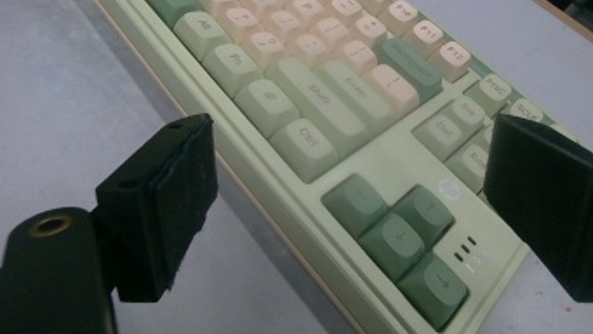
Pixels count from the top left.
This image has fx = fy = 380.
how wide the Ctrl key at (x=299, y=141) is?
A) 22 millimetres B) 11 millimetres C) 95 millimetres D) 46 millimetres
Answer: A
If I drew a straight line from the keyboard at (x=350, y=100) to the Ctrl key at (x=299, y=141), how long would it be?
A) 34 millimetres B) 18 millimetres
Answer: A
